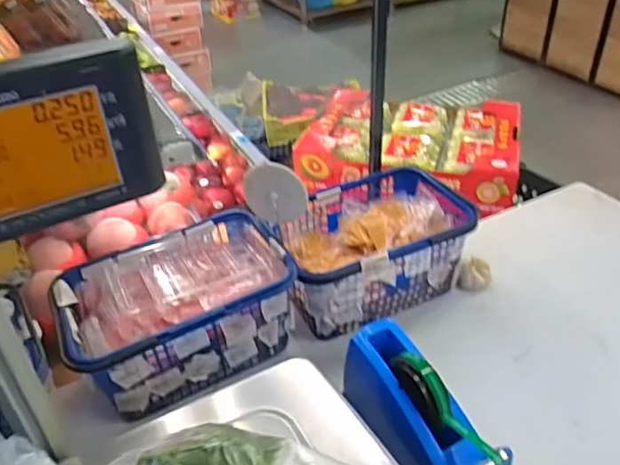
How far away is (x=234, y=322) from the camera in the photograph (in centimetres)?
65.0

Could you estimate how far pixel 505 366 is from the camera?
0.74 m

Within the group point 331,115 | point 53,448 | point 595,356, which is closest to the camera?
point 53,448

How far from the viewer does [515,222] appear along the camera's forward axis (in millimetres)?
973

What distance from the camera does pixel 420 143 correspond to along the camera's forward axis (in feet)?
4.47

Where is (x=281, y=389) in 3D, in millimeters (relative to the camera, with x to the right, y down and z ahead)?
(-28, 150, 539)

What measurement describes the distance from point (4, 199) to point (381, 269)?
1.501ft

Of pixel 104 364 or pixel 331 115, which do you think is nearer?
pixel 104 364

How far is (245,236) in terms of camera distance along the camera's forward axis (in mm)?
756

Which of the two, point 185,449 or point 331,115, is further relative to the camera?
point 331,115

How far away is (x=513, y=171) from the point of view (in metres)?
1.19

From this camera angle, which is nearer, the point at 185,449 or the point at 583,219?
the point at 185,449

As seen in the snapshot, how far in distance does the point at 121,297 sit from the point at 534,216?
2.290 ft

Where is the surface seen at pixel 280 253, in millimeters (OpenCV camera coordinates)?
(-38, 26, 702)

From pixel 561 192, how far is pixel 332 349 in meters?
0.58

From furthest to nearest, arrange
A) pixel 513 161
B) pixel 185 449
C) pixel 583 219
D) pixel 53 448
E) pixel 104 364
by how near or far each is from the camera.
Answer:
pixel 513 161, pixel 583 219, pixel 104 364, pixel 53 448, pixel 185 449

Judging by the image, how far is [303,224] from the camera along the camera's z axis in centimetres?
85.2

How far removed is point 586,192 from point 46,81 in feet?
3.21

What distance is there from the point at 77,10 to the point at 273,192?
36.05 inches

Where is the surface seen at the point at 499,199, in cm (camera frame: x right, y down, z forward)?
(40.5, -7.2, 120.7)

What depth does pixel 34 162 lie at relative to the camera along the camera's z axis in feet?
1.18

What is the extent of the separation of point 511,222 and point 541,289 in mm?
172

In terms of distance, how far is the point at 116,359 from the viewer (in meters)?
0.60
